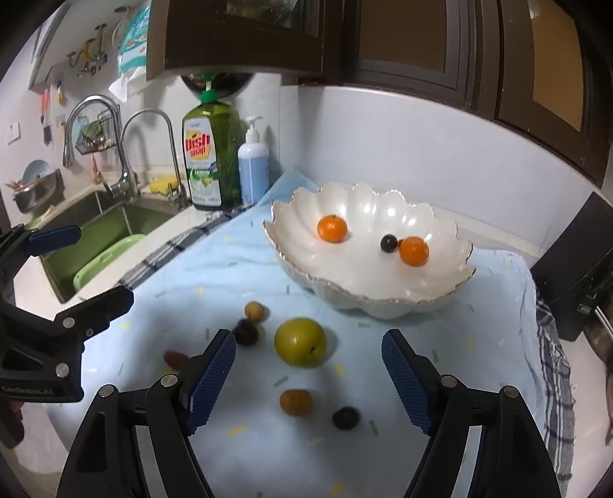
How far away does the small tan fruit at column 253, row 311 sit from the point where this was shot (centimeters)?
24.7
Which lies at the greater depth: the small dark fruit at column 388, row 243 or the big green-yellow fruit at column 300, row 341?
small dark fruit
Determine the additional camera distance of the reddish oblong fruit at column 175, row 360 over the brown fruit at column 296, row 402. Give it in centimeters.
2.9
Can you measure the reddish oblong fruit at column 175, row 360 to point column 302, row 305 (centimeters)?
15.5
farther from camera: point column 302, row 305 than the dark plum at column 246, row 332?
Yes.
